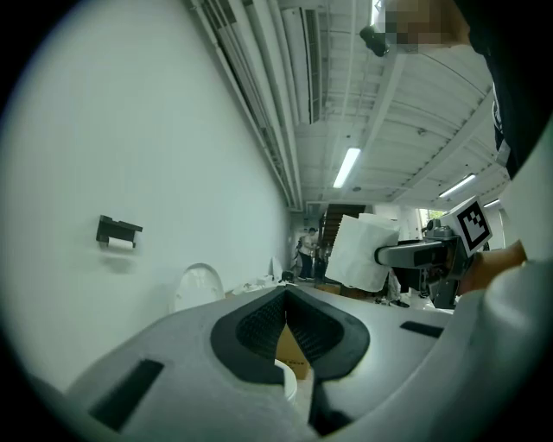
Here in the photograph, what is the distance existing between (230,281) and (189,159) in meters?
1.149

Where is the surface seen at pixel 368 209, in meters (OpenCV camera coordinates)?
(2.868, -0.353, 3.756)

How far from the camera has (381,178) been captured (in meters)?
2.620

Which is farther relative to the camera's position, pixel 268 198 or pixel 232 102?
pixel 268 198

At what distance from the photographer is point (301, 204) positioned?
4041mm

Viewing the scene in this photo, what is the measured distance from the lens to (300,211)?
470.3 cm

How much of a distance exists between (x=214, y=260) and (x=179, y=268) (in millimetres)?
358

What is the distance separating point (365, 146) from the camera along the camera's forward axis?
169.9cm

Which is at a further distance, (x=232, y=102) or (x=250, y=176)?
(x=250, y=176)

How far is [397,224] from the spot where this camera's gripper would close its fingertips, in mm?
176

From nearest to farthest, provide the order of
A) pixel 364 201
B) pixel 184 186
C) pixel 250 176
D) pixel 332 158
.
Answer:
pixel 184 186
pixel 250 176
pixel 332 158
pixel 364 201

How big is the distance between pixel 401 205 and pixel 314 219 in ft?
9.767

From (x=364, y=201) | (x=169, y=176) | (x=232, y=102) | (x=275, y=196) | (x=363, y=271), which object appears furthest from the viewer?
(x=364, y=201)

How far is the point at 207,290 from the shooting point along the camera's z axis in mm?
719

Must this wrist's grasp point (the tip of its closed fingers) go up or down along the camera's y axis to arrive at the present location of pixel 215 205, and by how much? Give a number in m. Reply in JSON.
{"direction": "up", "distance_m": 0.179}

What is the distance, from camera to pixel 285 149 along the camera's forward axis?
6.297ft

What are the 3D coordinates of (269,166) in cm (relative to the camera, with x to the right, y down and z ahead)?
(-20.0, -100.9, 232.1)

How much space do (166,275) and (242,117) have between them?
5.526 ft

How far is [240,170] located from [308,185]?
239.5 centimetres

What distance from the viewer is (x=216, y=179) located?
996mm

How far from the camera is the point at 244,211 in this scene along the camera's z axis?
150.8cm

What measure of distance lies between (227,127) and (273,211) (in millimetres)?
1840

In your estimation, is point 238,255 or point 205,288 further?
point 238,255

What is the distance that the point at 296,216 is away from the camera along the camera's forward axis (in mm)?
4807

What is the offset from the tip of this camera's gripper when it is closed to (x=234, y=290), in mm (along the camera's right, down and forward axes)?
(-480, 682, 1115)

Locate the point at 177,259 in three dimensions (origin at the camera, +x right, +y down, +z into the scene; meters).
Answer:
(-0.615, 0.237, 0.651)

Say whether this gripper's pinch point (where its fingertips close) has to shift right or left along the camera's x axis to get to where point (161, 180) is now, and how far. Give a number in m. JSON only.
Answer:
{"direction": "left", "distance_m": 0.638}
